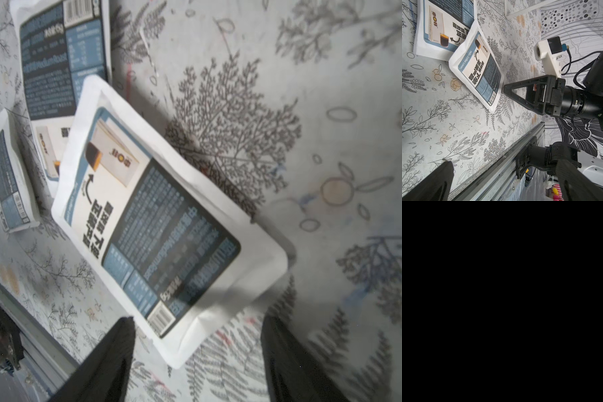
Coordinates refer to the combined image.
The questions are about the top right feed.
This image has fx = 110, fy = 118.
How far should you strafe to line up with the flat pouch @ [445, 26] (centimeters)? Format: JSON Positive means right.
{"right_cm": -7.0}
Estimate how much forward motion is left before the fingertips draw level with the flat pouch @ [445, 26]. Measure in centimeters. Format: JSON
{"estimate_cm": 9.7}
